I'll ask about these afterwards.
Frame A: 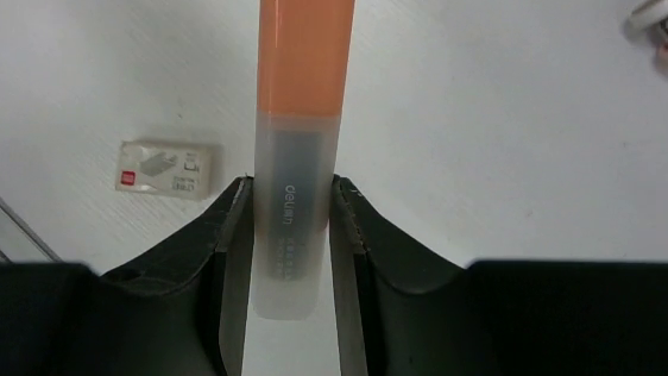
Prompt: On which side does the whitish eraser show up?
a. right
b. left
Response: b

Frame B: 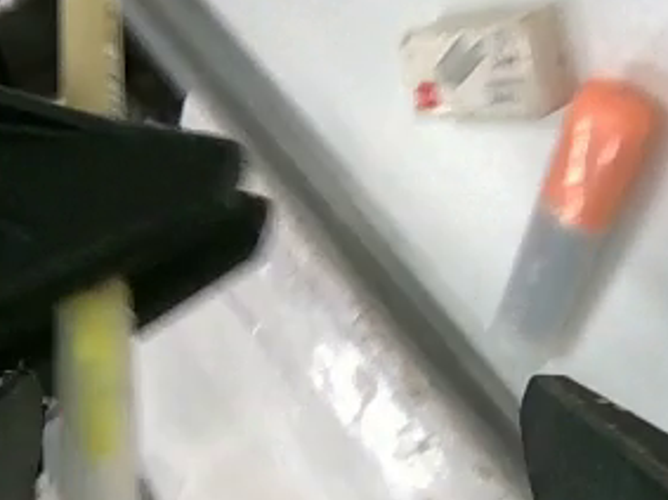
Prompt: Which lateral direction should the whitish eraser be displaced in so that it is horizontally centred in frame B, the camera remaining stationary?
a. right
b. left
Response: b

